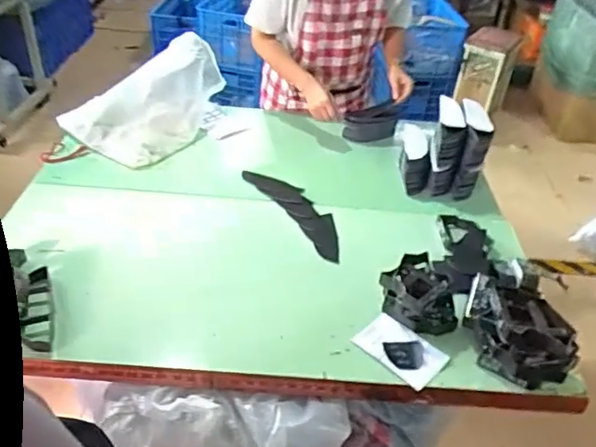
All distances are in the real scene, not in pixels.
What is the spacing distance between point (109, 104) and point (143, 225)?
14.20 inches

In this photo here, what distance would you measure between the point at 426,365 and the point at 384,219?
451mm

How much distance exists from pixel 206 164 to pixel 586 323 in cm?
161.2

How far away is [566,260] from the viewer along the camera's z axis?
8.145ft

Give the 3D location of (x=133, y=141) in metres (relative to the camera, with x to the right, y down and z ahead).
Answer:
(-0.412, -0.204, 1.396)

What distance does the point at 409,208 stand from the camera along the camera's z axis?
4.795 ft

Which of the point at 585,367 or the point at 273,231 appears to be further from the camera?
the point at 585,367

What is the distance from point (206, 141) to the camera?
1.54m

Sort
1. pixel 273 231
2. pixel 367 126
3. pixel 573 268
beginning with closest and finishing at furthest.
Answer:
1. pixel 273 231
2. pixel 367 126
3. pixel 573 268

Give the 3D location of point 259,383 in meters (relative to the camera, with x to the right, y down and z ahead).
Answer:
(-0.068, 0.278, 0.968)

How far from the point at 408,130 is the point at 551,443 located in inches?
42.16

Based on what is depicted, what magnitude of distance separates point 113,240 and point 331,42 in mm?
797

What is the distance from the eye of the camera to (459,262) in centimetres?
127.1

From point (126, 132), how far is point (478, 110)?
0.90 metres

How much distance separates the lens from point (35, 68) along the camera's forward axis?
256.2 centimetres

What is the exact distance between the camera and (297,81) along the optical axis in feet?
5.23

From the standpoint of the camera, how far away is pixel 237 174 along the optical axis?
1.42 m

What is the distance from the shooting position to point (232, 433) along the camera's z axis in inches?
37.09

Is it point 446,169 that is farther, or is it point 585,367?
point 585,367

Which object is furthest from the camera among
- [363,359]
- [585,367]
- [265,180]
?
[585,367]

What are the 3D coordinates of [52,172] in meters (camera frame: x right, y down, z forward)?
(-0.579, -0.119, 1.319)

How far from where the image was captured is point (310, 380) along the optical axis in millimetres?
970
